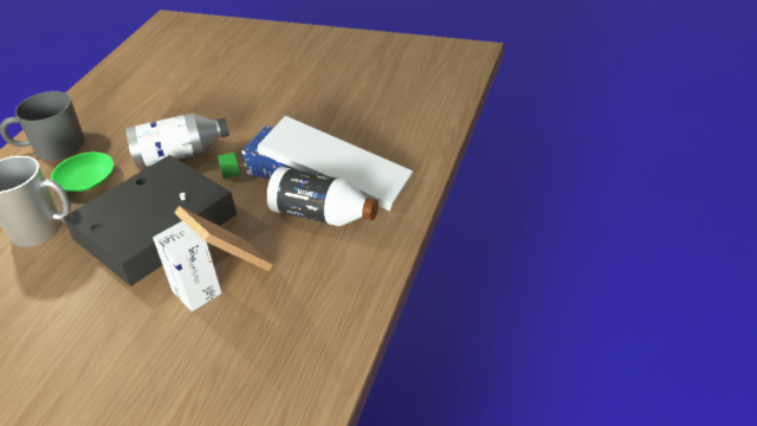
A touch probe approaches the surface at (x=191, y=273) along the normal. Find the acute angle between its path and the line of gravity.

90 degrees

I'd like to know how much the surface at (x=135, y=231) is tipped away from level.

0 degrees

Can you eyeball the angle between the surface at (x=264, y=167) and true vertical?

0 degrees

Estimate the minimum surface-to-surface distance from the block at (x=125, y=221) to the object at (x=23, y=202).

1 cm

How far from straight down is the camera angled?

49 degrees

